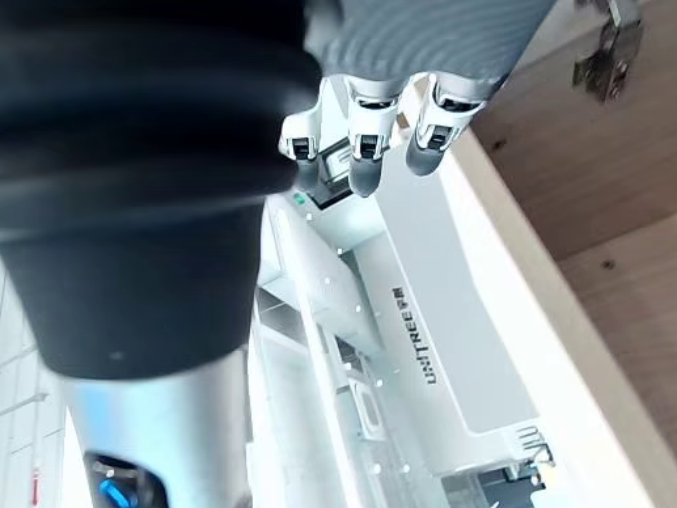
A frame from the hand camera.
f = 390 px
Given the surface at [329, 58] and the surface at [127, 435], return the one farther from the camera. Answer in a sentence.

The surface at [329, 58] is further.

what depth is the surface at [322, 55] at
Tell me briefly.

Around 7.9 centimetres.

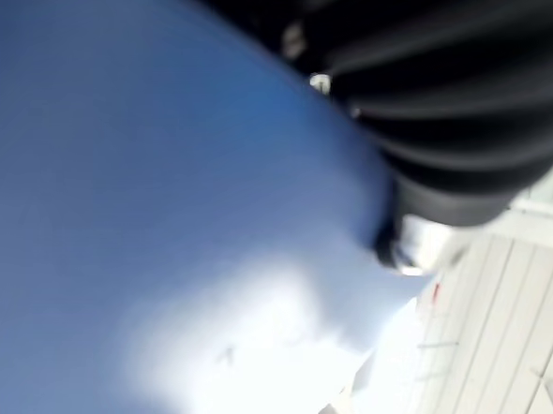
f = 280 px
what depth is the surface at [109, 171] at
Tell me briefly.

Around 6.2 centimetres.

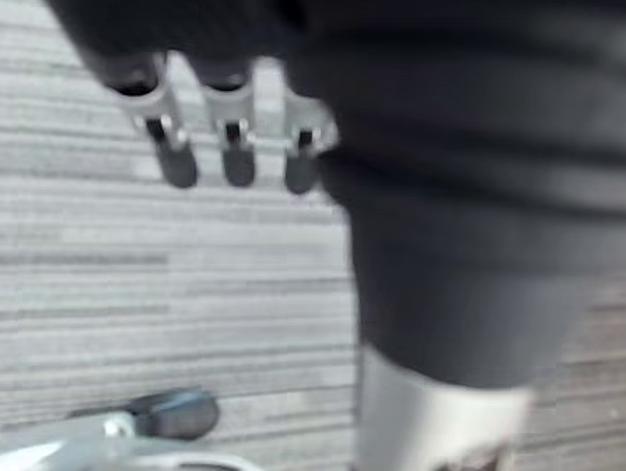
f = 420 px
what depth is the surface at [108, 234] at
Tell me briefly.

Around 59.1 centimetres.

